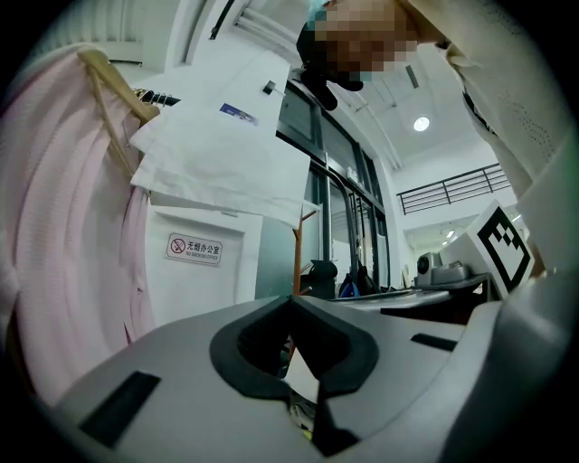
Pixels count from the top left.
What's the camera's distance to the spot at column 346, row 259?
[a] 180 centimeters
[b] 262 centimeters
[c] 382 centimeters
a
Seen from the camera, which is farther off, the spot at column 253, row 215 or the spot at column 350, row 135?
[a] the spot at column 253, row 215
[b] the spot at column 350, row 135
b
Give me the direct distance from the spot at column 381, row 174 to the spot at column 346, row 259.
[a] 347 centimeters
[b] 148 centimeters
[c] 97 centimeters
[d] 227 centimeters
a
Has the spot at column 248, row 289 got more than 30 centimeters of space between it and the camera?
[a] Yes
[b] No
a
